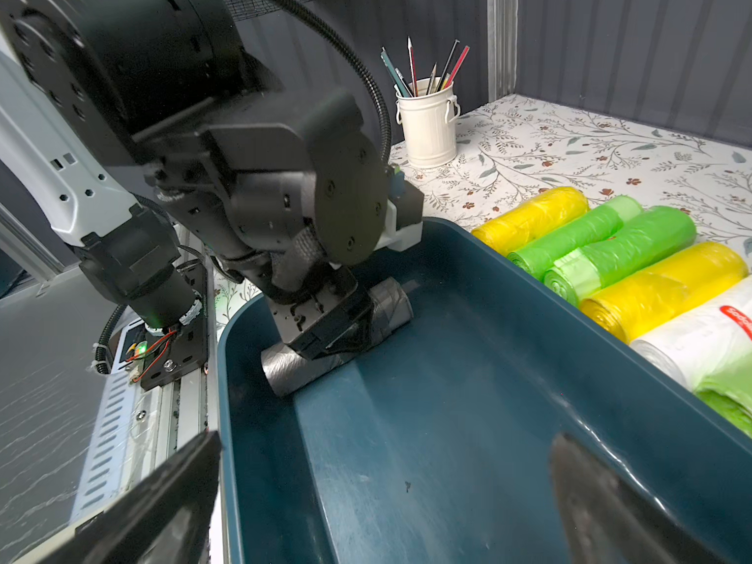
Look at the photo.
**Question:** From the wrist camera view, how far is the bright green roll near <594, 226> from the fingertips? Use centimeters.
**Answer:** Something like 33.4 cm.

